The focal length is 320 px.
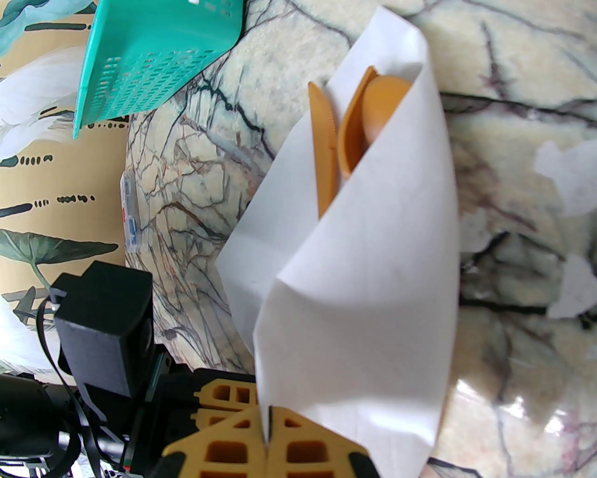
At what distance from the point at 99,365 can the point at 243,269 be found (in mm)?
113

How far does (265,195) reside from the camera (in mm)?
175

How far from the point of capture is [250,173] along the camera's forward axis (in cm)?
18.9

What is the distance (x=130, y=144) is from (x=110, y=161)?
0.106 meters

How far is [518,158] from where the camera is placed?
0.070m

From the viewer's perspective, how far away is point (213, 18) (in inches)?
6.29

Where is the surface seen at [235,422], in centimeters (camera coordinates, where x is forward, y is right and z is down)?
(7.5, -0.9, 5.0)

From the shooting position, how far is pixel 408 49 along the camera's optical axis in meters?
0.095

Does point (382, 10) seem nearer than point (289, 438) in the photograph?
No

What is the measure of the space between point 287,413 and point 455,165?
3.73 inches

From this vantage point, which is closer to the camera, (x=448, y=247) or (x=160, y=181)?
(x=448, y=247)

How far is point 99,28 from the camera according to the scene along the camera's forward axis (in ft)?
0.342

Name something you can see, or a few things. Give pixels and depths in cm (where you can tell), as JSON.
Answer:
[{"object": "knife", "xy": [323, 149], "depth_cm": 13.3}, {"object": "napkin", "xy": [372, 279]}, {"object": "spoon bowl", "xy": [378, 107], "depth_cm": 9.7}]

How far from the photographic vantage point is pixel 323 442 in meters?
0.063

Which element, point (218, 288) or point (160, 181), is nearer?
point (218, 288)

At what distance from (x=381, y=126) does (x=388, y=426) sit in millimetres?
120

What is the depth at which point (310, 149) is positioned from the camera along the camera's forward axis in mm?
146

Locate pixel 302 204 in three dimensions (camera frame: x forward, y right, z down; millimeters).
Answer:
(151, 16, -18)
